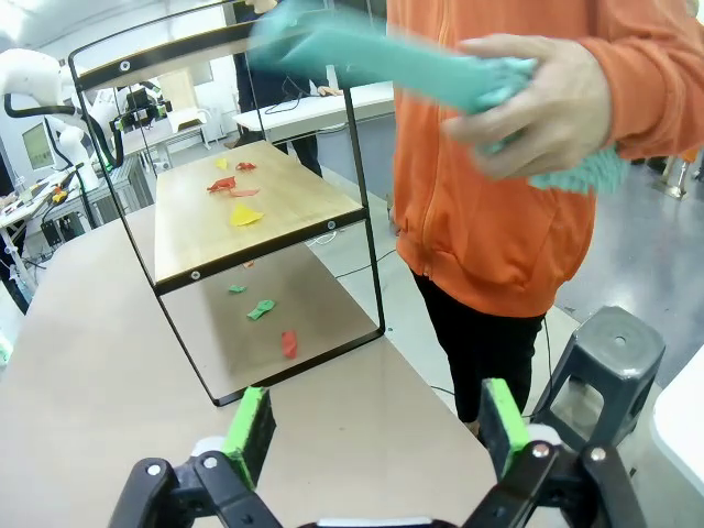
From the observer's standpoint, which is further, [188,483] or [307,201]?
[307,201]

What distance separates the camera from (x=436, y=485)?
289 millimetres

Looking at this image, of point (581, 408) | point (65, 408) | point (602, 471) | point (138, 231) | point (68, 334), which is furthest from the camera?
point (581, 408)

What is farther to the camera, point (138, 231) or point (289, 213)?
point (138, 231)

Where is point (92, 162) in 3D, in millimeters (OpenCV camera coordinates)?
(-1524, -662, 1936)

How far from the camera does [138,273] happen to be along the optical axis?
2.235 ft

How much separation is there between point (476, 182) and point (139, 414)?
530 millimetres

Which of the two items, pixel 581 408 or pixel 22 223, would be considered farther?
pixel 22 223

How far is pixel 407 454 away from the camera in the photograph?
31.8cm

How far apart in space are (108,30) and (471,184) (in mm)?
5712

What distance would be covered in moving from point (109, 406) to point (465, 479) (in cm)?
41.3

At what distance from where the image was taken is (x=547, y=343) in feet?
4.626

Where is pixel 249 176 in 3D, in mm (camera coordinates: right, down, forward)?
(-136, -131, 508)

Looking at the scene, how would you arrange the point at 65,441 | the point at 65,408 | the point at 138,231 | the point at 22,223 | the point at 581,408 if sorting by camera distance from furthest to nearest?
the point at 22,223 → the point at 581,408 → the point at 138,231 → the point at 65,408 → the point at 65,441

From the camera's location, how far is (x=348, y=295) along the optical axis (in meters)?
0.525

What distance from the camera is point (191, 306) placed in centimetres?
56.2

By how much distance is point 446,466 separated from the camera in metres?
0.301

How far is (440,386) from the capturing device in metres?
1.370

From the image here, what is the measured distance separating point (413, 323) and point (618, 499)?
5.388 feet

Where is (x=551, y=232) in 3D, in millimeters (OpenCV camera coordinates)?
(281, -58, 502)

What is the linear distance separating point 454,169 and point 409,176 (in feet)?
0.369

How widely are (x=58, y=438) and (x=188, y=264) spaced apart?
31.3 centimetres

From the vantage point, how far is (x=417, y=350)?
1555 mm
